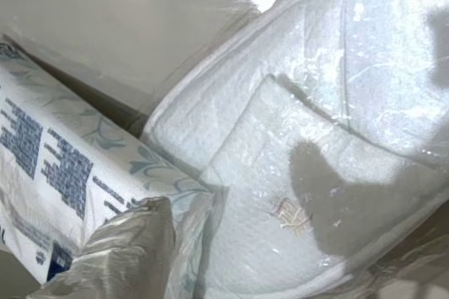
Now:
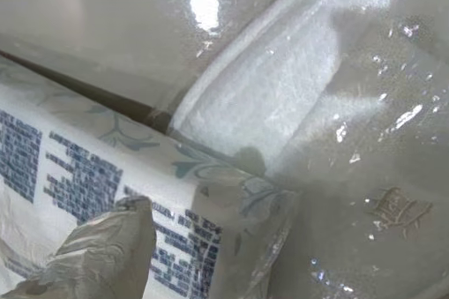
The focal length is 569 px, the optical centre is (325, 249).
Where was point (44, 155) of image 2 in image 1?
[43, 145]
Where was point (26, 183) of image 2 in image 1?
[30, 163]
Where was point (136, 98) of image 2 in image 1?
[126, 102]
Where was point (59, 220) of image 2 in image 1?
[50, 196]
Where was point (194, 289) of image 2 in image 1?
hidden
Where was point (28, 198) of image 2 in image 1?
[31, 175]
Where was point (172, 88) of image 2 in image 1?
[151, 98]
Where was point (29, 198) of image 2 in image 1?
[31, 176]
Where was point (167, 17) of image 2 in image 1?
[151, 43]
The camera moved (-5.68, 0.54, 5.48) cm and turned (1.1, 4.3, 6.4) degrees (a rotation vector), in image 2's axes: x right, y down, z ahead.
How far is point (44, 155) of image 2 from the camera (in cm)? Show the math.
Same point in image 1: (43, 145)
Lens distortion: small
Without the rotation = (43, 145) rotated by (-1.1, -4.3, -6.4) degrees = (-21, 188)
Disparity in x = -21 - 44 = -65 px
Pixels from centre = -21 - 325 = -346 px
Depth = (focal length × move right - pixels from centre × move ahead) / disparity = (569 × (-5.68) - (-346) × 5.48) / (-65) = (-3231.92 - (-1896.08)) / (-65) = -1335.84 / (-65) = 20.6 cm
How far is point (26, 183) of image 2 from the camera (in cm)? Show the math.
Same point in image 1: (30, 163)
Lens distortion: small
Without the rotation = (30, 163) rotated by (-1.1, -4.3, -6.4) degrees = (-33, 208)
Disparity in x = -33 - 26 = -59 px
Pixels from centre = -33 - 325 = -358 px
Depth = (focal length × move right - pixels from centre × move ahead) / disparity = (569 × (-5.68) - (-358) × 5.48) / (-59) = (-3231.92 - (-1961.84)) / (-59) = -1270.08 / (-59) = 21.5 cm
